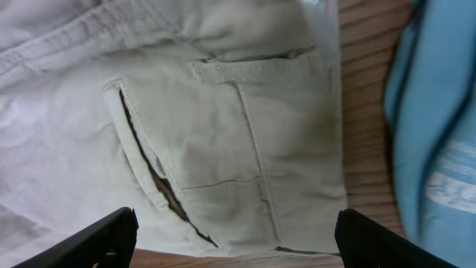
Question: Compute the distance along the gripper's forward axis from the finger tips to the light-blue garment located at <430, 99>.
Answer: 56 mm

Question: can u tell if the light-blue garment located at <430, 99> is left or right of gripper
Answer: right

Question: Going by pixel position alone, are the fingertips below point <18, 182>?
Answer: yes

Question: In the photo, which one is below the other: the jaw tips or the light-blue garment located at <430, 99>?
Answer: the jaw tips

